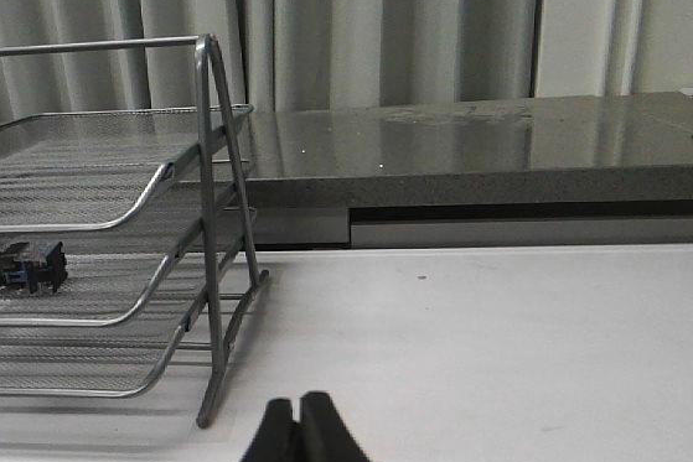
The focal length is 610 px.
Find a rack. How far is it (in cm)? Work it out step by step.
Location: (93, 182)
Endpoints: (83, 43), (83, 396)
Apparent size = 396 - 43 = 353 px
Real size ≈ 27.7 cm
Distance = focal length · real size / apparent size = 610 · 27.7 / 353 = 47.9 cm
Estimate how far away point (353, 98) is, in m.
1.28
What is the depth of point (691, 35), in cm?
111.1
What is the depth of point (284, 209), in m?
0.75
